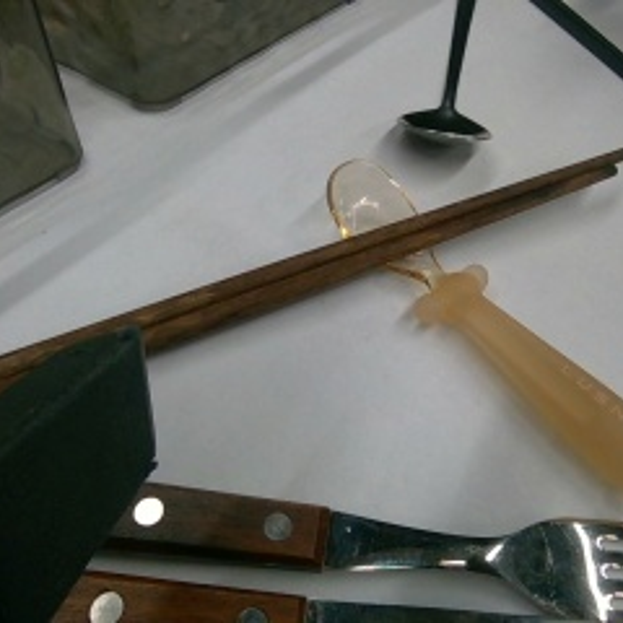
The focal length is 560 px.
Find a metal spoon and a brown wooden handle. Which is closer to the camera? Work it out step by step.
Metal spoon: at (439, 123), depth ≈ 22.0 cm
Brown wooden handle: at (255, 530), depth ≈ 11.8 cm
Comparison: 11.8 < 22.0
Closer to the camera: brown wooden handle
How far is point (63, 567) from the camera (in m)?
0.064
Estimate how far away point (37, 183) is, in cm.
17.7
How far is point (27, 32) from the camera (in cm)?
15.1
